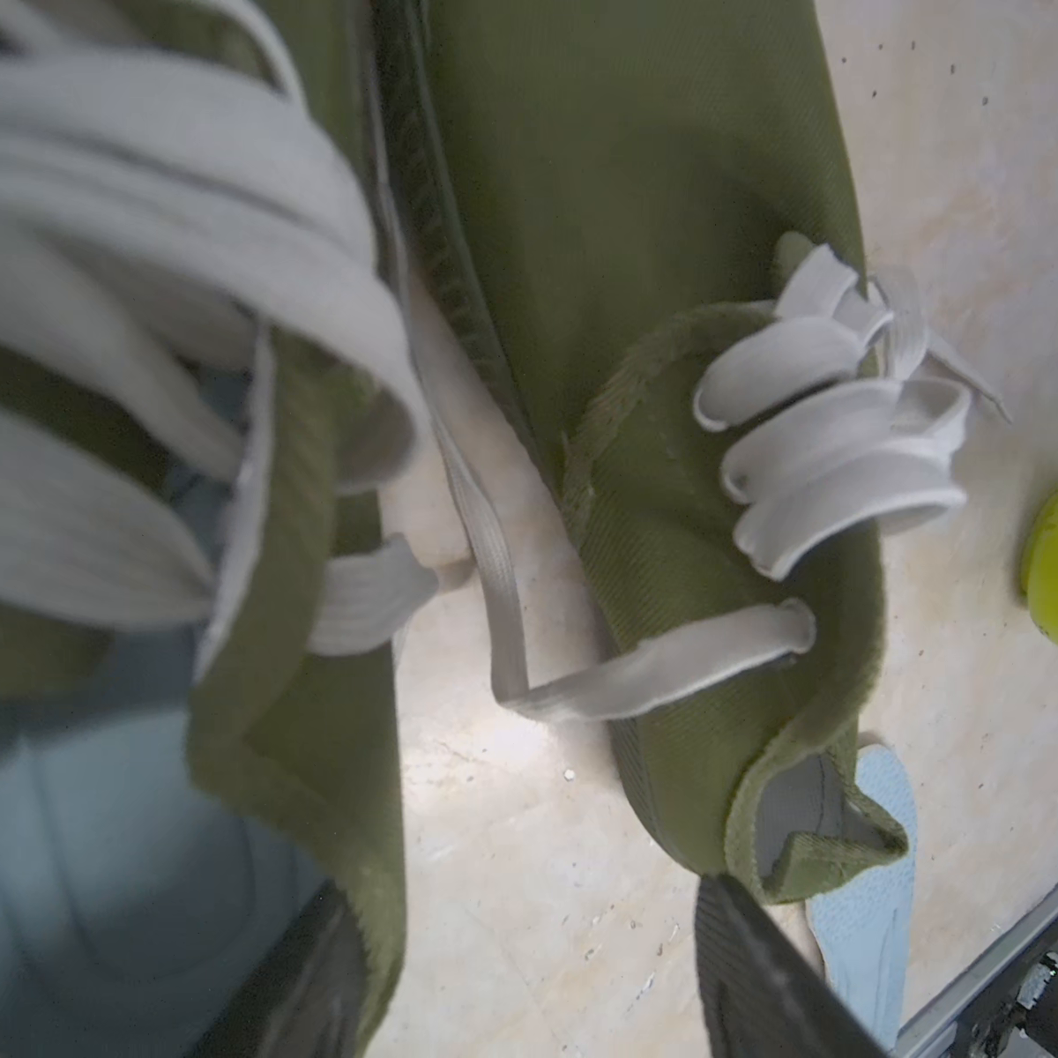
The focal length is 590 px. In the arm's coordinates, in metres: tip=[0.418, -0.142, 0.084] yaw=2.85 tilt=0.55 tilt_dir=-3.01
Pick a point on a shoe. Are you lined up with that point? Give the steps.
Shoe: pixel (616, 145)
Where the gripper would land: (381, 699)
Error right in the image ≈ 0.034 m
Error up in the image ≈ 0.110 m
Image right, in the arm's axes = (cos(yaw), sin(yaw)) = (cos(2.85), sin(2.85)) = (-0.958, 0.287)
Image up, in the arm's axes = (-sin(yaw), cos(yaw)) = (-0.287, -0.958)
Move = error right × image right + error up × image up = 0.034 × (-0.958, 0.287) + 0.110 × (-0.287, -0.958) = (-0.064, -0.096) m
Target = tip + move = (0.418, -0.142) + (-0.064, -0.096) = (0.354, -0.238) m
Length of the move = √((-0.064)² + (-0.096)²) = 0.115 m
Lined up (within 0.02 m)? 0.115 ≥ 0.02, so no
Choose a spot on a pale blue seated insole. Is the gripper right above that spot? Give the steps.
Pale blue seated insole: pixel (858, 920)
Where the gripper would land: (381, 699)
Error right in the image ≈ 0.248 m
Error up in the image ≈ -0.183 m
Image right, in the arm's axes = (cos(yaw), sin(yaw)) = (cos(2.85), sin(2.85)) = (-0.958, 0.287)
Image up, in the arm's axes = (-sin(yaw), cos(yaw)) = (-0.287, -0.958)
Move = error right × image right + error up × image up = 0.248 × (-0.958, 0.287) + (-0.183) × (-0.287, -0.958) = (-0.185, 0.246) m
Target = tip + move = (0.418, -0.142) + (-0.185, 0.246) = (0.233, 0.104) m
Length of the move = √((-0.185)² + 0.246²) = 0.308 m
Lined up (within 0.02 m)? 0.308 ≥ 0.02, so no
